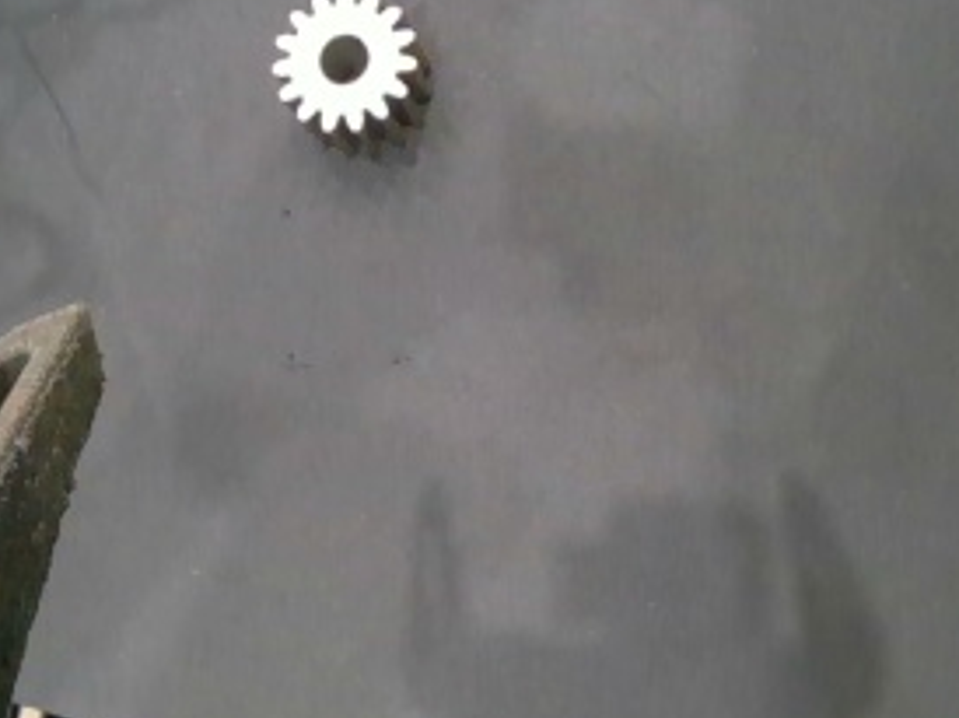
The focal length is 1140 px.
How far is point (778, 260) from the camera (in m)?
0.32
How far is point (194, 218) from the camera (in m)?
0.35
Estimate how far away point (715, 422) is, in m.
0.32
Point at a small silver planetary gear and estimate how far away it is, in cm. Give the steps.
Position in the image: (358, 71)
Endpoints: (296, 108), (414, 39)
Apparent span = √((414 − 296)² + (108 − 39)²) = 137 px
Physical span ≈ 3.8 cm
Distance = focal length × physical span / apparent span = 1140 × 3.8 / 137 = 31.6 cm
